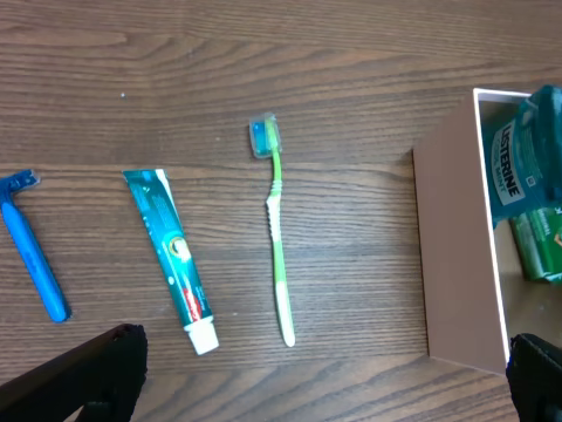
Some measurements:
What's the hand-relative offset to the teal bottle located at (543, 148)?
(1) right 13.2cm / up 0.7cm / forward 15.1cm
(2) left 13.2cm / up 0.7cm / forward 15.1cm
1
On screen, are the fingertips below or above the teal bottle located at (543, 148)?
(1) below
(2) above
1
